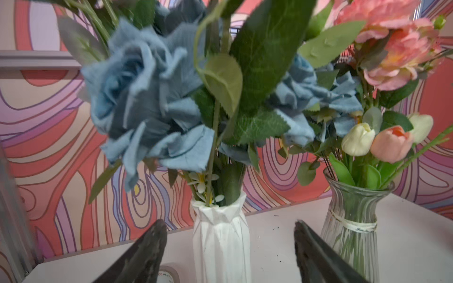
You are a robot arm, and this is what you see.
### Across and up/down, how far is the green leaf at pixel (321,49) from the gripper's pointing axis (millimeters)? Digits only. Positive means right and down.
[89, -91]

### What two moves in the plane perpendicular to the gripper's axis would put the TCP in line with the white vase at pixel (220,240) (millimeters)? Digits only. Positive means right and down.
[-7, 86]

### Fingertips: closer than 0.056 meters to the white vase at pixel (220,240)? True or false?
false

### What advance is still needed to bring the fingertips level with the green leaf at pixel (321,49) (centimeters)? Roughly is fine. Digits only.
11

